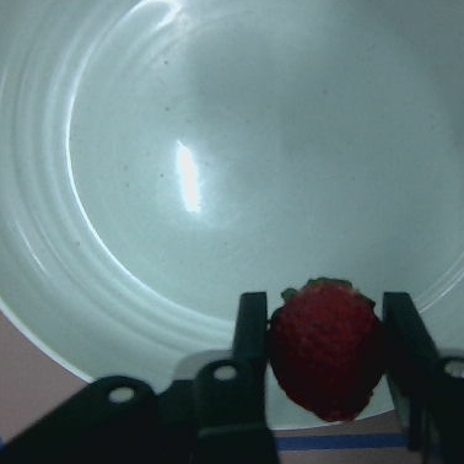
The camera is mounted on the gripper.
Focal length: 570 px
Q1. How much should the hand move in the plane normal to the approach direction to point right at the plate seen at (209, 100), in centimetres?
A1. left 3.6 cm and up 6.1 cm

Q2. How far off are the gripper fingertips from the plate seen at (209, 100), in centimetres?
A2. 7.7 cm

